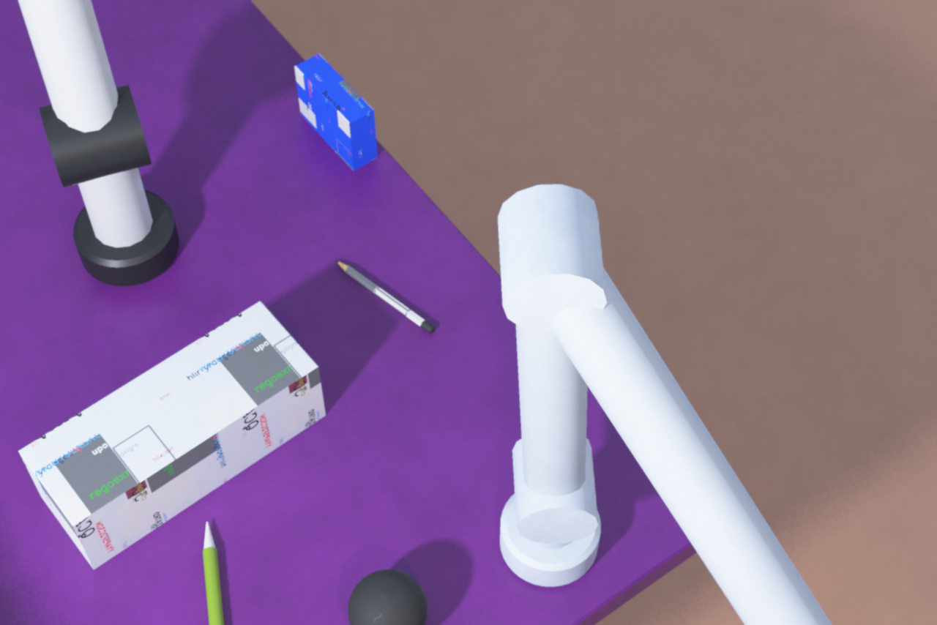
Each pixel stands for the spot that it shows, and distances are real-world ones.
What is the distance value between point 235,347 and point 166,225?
169mm

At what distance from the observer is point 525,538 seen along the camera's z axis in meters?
1.089

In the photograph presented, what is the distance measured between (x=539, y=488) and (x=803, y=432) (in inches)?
48.16

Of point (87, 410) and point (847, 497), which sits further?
point (847, 497)

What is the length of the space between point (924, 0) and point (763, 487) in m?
1.041

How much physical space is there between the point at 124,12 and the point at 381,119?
1.067 m

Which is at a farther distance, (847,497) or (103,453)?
(847,497)

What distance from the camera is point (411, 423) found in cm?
118.4

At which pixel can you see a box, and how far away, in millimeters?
(336, 112), 1287 millimeters

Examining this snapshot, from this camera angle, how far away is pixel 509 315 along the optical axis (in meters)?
0.819

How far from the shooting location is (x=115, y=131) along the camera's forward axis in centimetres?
113.2

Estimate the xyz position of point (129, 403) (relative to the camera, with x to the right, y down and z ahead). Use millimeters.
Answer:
(-250, 67, 1107)

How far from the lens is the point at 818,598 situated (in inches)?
79.18

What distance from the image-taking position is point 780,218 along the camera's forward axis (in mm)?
2374

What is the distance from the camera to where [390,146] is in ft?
8.058

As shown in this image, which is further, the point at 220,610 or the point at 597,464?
the point at 597,464

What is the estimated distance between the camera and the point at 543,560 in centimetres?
108.0

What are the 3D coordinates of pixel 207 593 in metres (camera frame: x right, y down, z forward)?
(-0.190, 0.204, 1.093)
